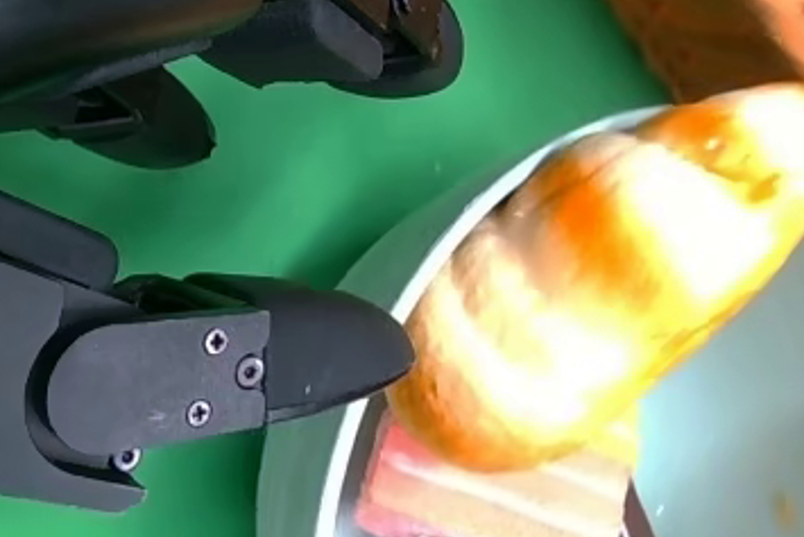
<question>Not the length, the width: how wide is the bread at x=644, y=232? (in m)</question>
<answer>0.045 m.</answer>
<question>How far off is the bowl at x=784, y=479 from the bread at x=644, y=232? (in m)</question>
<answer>0.161 m.</answer>
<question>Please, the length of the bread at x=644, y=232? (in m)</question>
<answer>0.100 m.</answer>
